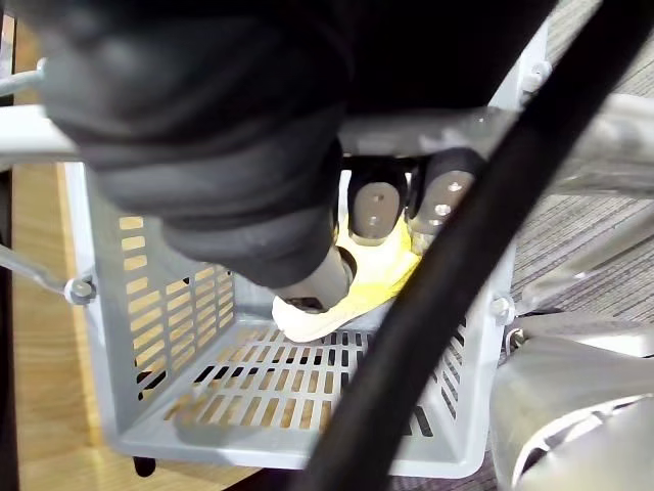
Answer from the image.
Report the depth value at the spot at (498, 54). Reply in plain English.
It's about 2.6 inches away.
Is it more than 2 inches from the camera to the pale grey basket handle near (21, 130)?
yep
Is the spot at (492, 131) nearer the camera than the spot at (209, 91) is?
nope
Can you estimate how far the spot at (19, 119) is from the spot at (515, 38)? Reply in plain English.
Around 5.1 inches, point to point.
